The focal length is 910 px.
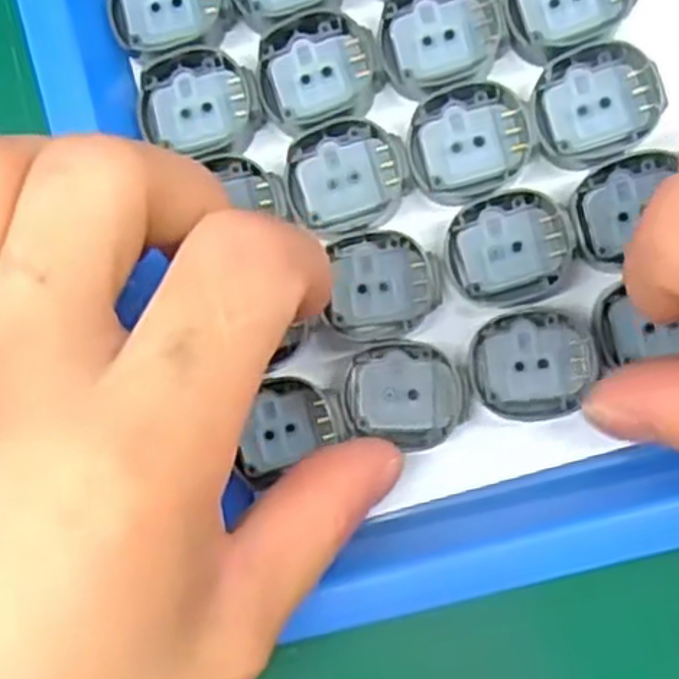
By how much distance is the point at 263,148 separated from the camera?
22.1 centimetres

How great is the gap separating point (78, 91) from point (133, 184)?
2.41 inches

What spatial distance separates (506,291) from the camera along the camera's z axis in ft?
0.692

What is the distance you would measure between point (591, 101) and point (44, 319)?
0.133 meters

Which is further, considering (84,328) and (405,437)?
(405,437)

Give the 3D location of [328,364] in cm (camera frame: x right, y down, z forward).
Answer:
(-0.3, 0.6, 22.0)

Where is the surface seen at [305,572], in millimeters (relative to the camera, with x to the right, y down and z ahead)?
(-7, 45, 176)

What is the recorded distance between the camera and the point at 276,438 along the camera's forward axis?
0.696ft

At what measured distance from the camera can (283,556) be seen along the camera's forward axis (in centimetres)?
17.0

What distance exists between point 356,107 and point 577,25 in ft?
0.174

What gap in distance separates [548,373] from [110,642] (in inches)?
4.53

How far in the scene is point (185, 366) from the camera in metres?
0.138

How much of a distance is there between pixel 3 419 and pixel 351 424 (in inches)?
3.62

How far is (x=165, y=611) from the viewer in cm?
14.3

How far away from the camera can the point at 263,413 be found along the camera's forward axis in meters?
0.213

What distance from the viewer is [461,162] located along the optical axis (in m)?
0.212

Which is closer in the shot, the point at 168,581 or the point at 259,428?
the point at 168,581

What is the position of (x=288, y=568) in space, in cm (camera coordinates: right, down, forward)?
(-1.0, 4.3, 17.1)

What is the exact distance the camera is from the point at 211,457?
0.142m

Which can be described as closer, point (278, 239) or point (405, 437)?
point (278, 239)

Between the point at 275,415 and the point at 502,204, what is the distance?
0.071 m
